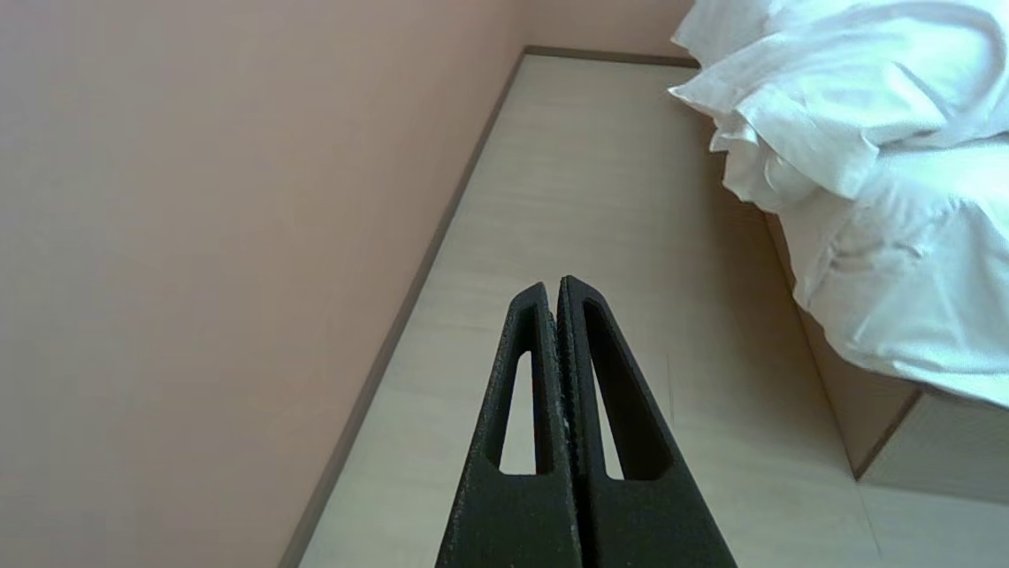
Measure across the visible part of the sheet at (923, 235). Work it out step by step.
Real size ≈ 28.6 cm
Opposite edges: (923, 150), (923, 381)
Size in the image = 381 - 150 = 231 px
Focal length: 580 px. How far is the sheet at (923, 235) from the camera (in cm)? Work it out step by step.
Depth = focal length × real size / size in the image = 580 × 28.6 / 231 = 71.8 cm
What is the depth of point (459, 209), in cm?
159.9
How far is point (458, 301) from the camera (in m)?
1.30
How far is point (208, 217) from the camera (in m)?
0.54
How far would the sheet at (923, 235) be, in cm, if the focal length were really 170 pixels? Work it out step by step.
Depth = focal length × real size / size in the image = 170 × 28.6 / 231 = 21.0 cm
